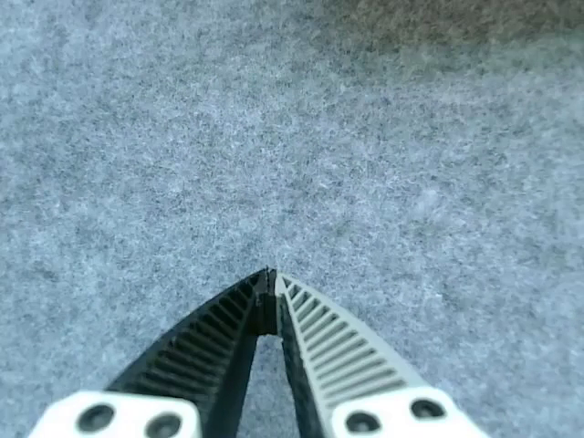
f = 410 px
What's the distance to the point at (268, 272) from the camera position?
12.7 cm
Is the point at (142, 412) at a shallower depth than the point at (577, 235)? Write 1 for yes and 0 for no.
1
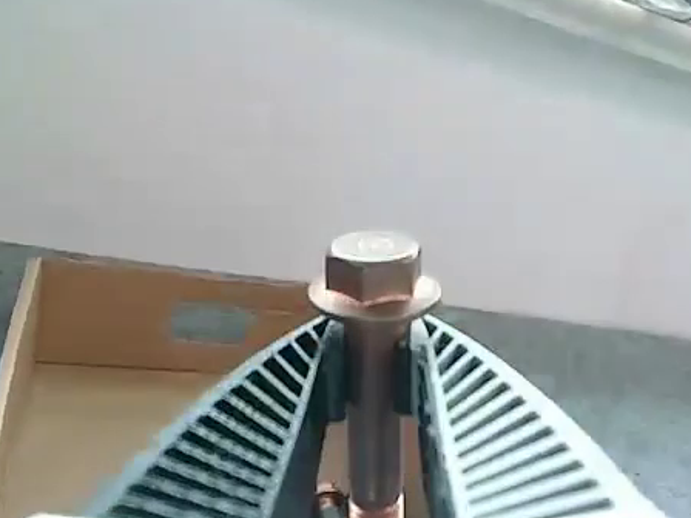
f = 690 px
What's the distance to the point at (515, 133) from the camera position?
48.9 cm
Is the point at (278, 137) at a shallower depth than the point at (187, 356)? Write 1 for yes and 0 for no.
0
